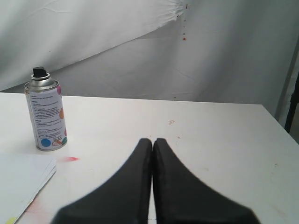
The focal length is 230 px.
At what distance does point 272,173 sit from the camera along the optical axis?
43.1 cm

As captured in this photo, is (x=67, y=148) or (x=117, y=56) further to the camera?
(x=117, y=56)

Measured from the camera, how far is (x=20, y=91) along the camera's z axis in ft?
3.284

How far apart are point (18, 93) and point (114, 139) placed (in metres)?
0.704

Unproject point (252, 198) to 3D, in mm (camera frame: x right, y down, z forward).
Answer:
(167, 154, 373)

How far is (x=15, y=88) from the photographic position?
0.996 m

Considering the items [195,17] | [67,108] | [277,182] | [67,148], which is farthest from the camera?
[195,17]

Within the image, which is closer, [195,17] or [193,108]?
[193,108]

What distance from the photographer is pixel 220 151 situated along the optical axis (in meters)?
0.484

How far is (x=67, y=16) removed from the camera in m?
0.860

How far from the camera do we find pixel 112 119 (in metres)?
0.594

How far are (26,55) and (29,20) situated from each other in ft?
0.463

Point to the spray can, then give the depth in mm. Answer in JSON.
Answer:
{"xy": [46, 113], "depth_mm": 430}

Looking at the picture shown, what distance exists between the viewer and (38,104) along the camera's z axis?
41.8cm

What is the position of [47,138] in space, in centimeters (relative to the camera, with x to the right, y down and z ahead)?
(-19.7, 7.1, 45.3)

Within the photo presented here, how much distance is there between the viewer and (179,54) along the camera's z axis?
0.941 m

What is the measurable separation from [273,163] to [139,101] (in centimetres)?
38.6

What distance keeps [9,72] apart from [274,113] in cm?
115.5
